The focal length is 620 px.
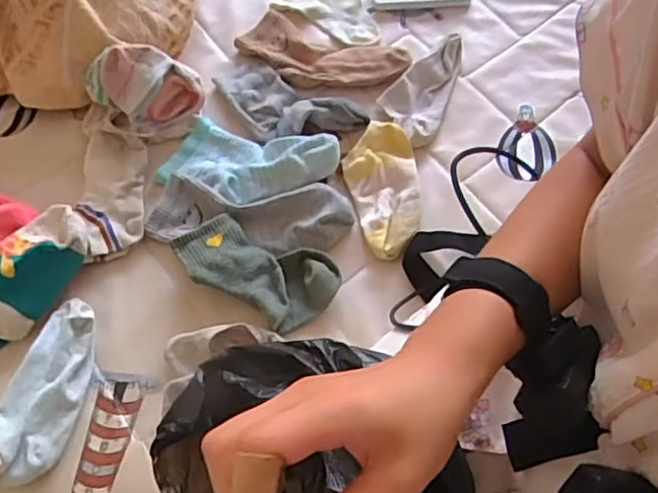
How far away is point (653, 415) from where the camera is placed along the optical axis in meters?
0.284

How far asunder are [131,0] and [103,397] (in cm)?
43.2

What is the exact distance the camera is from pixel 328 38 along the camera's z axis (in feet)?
2.557

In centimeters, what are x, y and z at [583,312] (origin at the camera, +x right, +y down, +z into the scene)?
(16.2, 4.3, 38.5)

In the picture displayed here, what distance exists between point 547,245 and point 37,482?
48.6 cm

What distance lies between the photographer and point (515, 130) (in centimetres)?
71.9

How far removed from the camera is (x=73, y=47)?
685mm

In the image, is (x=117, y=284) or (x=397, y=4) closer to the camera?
(x=117, y=284)

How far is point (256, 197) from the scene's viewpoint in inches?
26.62

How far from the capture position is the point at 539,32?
0.787 m

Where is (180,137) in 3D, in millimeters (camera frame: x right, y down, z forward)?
(-171, -126, 721)

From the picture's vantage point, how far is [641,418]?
289 mm

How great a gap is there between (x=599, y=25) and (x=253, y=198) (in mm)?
413

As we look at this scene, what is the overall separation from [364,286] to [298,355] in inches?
7.81

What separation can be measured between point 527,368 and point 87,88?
0.566 metres

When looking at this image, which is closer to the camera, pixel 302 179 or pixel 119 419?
pixel 119 419

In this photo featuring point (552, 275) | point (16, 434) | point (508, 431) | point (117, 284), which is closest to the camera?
point (552, 275)

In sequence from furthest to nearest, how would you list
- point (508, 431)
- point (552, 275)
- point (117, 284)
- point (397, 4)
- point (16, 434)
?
point (397, 4)
point (117, 284)
point (16, 434)
point (508, 431)
point (552, 275)

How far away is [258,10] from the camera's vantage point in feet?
2.616

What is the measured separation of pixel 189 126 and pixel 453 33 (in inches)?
13.89

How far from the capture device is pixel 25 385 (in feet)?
1.905

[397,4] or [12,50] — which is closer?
[12,50]

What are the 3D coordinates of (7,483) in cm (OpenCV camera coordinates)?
(-27.6, 20.5, 54.9)
